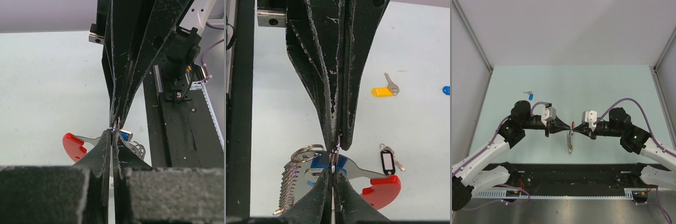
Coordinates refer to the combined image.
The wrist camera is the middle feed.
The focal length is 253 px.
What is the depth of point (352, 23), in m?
0.12
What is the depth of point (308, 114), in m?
0.45
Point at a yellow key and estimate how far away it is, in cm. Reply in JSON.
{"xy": [383, 91], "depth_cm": 50.7}
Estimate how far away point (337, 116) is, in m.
0.14
